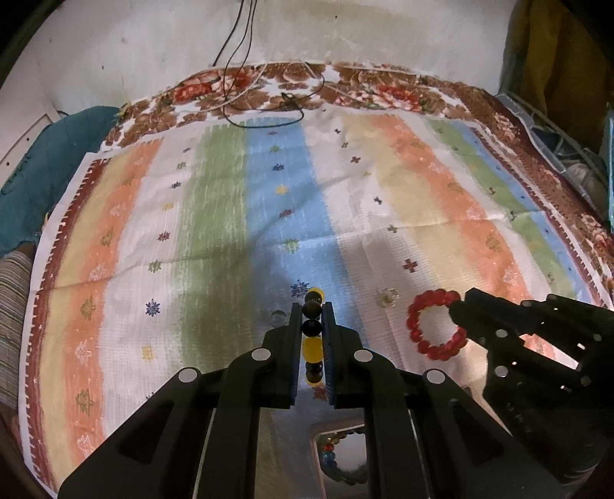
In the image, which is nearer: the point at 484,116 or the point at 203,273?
the point at 203,273

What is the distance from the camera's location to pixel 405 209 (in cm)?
34.1

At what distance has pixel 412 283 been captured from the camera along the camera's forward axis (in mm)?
271

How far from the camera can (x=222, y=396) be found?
5.4 cm

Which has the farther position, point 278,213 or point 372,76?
point 372,76

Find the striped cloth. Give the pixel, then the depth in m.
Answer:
(215, 215), 0.325 m

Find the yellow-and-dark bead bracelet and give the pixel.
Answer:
[313, 338]

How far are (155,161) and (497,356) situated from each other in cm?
59.5

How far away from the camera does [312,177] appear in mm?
377

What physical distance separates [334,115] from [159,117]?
1.688 ft

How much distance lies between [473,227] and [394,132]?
0.31m

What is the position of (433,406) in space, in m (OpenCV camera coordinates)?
(0.034, 0.043, 0.049)

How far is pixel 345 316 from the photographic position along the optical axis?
0.25 meters

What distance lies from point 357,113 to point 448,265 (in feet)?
1.54

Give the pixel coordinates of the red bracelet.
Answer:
[436, 324]

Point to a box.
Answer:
(345,457)

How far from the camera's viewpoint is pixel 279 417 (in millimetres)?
185

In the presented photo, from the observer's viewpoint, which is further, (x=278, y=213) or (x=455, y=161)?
(x=455, y=161)

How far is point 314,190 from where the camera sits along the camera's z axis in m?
0.36

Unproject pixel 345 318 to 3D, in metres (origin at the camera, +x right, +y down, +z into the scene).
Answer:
(0.037, 0.071, 0.249)

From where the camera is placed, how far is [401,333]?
0.24 metres
